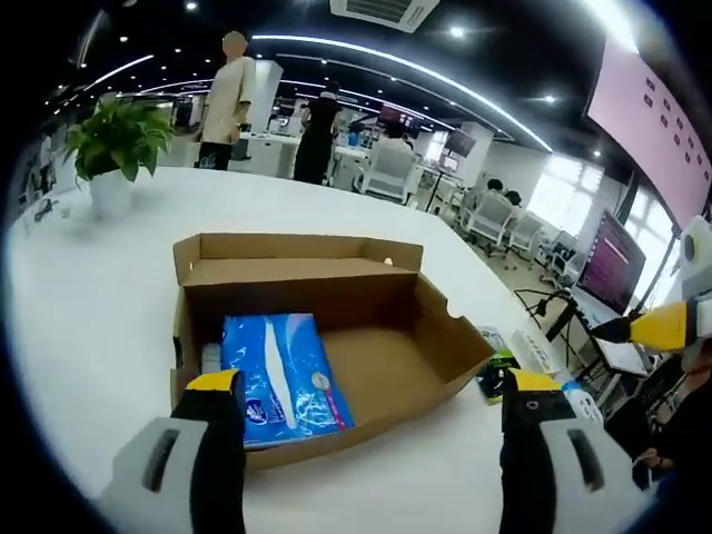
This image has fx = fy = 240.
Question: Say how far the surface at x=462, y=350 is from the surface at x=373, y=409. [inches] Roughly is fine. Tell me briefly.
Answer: The estimated distance from the surface at x=373, y=409 to the surface at x=462, y=350 is 5 inches.

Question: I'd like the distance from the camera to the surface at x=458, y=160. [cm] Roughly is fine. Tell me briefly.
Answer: Relative to the camera, the surface at x=458, y=160 sits at a depth of 315 centimetres.

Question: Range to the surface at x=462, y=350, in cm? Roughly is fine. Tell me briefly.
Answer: The surface at x=462, y=350 appears at a camera distance of 26 centimetres.

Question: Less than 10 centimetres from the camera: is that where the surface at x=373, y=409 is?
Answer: No.

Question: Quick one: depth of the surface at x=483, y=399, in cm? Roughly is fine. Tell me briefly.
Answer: Looking through the camera, the surface at x=483, y=399 is about 26 centimetres away.

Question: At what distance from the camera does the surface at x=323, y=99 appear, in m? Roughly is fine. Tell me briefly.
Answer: The surface at x=323, y=99 is at a depth of 2.01 metres.

